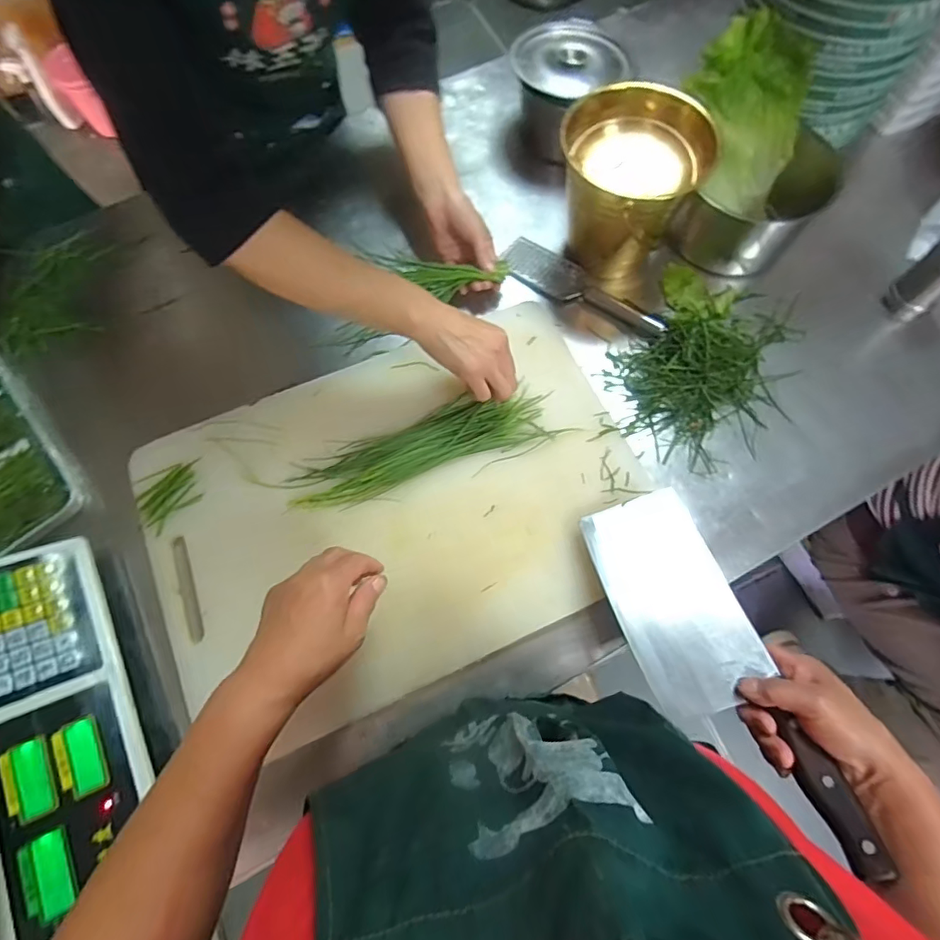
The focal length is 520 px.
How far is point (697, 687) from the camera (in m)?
0.405
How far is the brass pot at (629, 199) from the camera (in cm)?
57.7
